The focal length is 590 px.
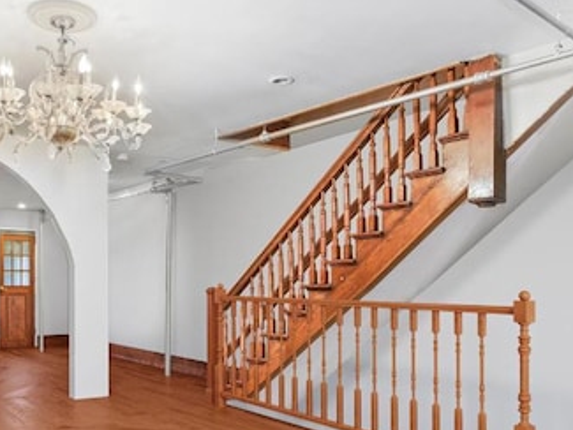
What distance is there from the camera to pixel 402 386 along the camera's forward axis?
5474 mm

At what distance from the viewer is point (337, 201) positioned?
5179 millimetres

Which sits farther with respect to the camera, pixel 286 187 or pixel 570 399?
pixel 286 187

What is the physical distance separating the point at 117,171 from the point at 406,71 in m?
4.08

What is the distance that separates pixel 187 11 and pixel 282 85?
1362 millimetres

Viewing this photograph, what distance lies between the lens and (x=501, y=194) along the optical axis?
397 centimetres

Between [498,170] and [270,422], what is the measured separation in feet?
8.42

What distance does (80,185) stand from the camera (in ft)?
18.8

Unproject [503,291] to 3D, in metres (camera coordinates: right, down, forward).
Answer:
(1.67, 0.63, 5.00)

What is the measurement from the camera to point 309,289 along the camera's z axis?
4898 mm

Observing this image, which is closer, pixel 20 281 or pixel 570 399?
pixel 570 399

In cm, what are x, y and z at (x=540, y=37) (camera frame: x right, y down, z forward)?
(143, -101, 389)

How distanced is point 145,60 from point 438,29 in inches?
68.4

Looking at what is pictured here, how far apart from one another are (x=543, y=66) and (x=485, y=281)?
1.83m

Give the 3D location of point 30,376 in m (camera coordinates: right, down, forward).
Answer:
(-3.14, 1.98, 6.72)

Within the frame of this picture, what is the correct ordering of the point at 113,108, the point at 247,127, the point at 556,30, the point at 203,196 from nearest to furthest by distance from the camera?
the point at 113,108
the point at 556,30
the point at 247,127
the point at 203,196

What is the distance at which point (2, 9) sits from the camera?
9.77ft

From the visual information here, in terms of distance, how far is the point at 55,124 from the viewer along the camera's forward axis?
10.0 feet

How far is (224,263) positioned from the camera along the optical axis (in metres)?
6.96

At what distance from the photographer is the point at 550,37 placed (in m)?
3.88

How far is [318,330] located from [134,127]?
2.37 m

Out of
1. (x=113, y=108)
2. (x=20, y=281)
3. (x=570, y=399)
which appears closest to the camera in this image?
(x=113, y=108)

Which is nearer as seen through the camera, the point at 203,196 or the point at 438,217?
the point at 438,217
